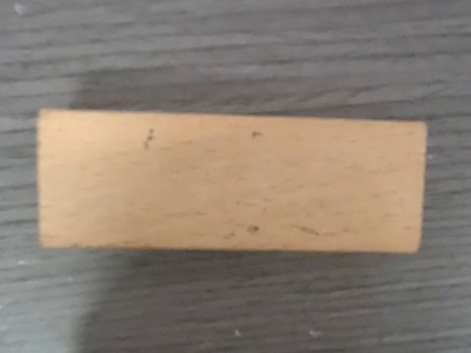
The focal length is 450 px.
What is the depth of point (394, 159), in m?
0.089
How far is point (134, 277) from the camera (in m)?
0.101
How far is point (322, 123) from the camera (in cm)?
8.7
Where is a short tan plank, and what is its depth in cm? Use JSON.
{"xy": [182, 181], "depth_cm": 8.6}
